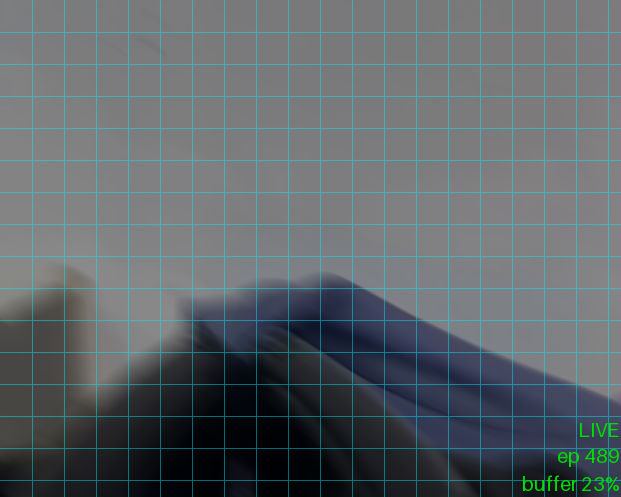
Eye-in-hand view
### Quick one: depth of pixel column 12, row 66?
~815 mm.

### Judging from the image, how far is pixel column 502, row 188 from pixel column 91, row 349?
~978 mm.

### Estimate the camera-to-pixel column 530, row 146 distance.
~701 mm.

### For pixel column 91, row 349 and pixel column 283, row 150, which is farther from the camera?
Pixel column 91, row 349.

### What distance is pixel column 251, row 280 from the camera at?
~858 mm.

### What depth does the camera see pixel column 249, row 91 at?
~753 mm.

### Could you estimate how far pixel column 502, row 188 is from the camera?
~732 mm.

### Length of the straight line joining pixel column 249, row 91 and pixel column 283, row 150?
~127 mm.

